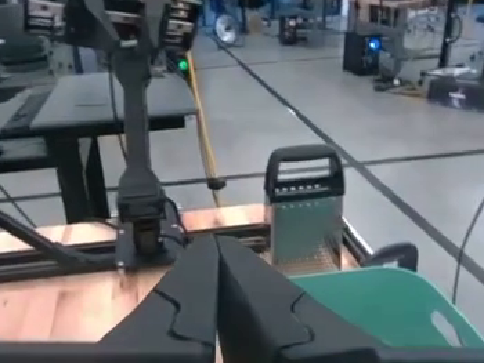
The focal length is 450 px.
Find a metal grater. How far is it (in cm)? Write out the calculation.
Position in the image: (303, 195)
Opposite edges: (266, 208), (342, 208)
Size in the image = 342 - 266 = 76 px
Actual size: about 11.8 cm
Distance from the camera = focal length * actual size / size in the image = 450 * 11.8 / 76 = 69.9 cm
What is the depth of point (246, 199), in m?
2.854
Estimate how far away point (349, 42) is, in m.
5.461
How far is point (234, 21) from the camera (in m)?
6.618
